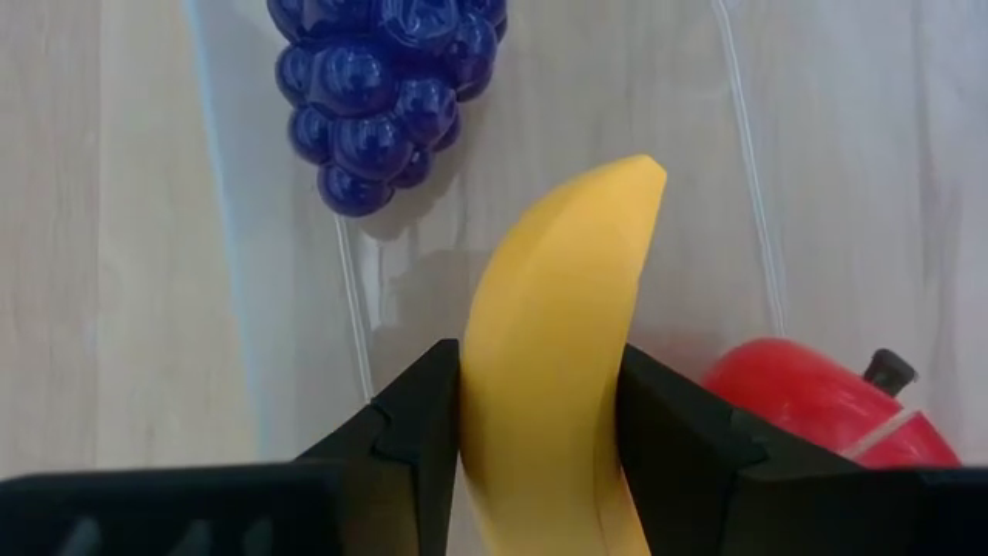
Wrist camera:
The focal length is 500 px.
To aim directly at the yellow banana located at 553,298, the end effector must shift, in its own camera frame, up.
